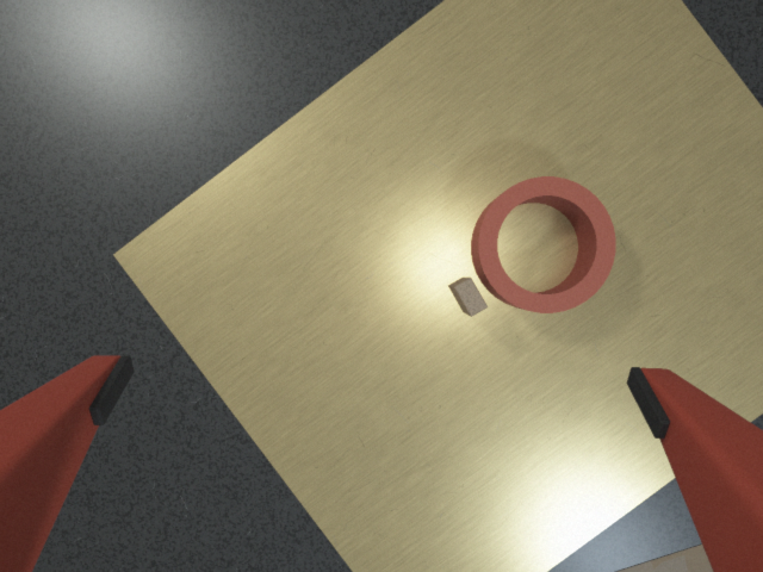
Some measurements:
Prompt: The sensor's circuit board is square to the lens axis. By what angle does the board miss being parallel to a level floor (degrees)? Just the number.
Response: 2

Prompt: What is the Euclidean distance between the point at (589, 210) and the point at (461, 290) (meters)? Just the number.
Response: 0.116

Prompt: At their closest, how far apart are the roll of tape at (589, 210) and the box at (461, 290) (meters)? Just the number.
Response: 0.011

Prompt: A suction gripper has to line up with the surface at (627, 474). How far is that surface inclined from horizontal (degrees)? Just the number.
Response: 0

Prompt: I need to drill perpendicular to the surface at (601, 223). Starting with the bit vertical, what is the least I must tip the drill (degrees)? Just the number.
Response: 0

